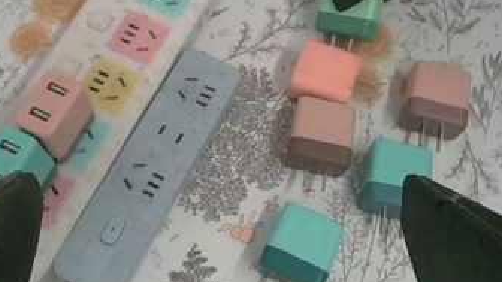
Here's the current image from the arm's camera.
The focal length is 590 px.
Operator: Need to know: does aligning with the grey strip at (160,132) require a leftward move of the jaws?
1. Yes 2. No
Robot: 1. Yes
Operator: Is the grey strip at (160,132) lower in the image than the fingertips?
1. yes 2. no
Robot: 2. no
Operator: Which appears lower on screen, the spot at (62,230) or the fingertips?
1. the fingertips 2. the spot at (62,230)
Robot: 2. the spot at (62,230)
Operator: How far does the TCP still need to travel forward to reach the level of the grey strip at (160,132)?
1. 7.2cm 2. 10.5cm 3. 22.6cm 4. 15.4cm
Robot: 4. 15.4cm
